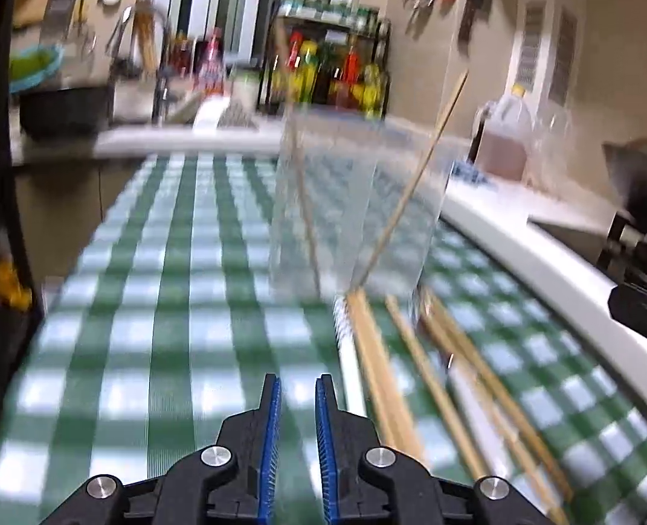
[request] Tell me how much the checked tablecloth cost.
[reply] Can't tell from the photo.
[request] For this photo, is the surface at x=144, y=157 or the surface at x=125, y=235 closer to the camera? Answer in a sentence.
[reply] The surface at x=125, y=235 is closest.
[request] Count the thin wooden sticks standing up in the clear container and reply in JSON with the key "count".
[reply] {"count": 2}
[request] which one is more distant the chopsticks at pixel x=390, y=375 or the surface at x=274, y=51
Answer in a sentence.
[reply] The surface at x=274, y=51 is farther.
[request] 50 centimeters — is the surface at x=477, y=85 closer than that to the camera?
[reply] no
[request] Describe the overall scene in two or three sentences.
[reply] A gripper with two dark jaws reaches over a table covered by a green and white checked cloth in a kitchen. On the table are a clear container with thin sticks standing in it and more sticks lying in front of it. Pale counters with bottles and cookware line the background.
